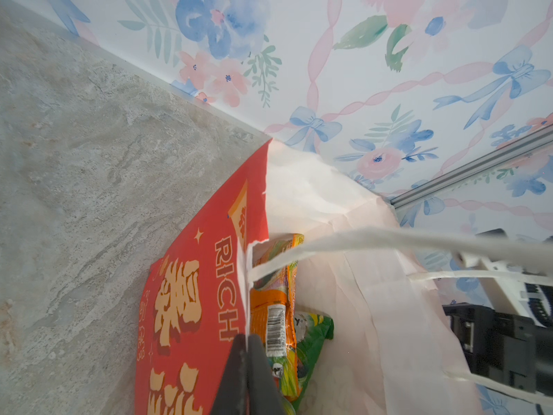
| measured depth of the point at (293, 62) (cm) | 47.1 |
| measured depth of the point at (275, 158) (cm) | 14.6 |
| measured depth of the point at (215, 381) (cm) | 9.5 |
| measured depth of the point at (297, 214) (cm) | 20.7 |
| measured depth of the point at (92, 320) (cm) | 23.7 |
| measured depth of the point at (261, 45) (cm) | 43.6 |
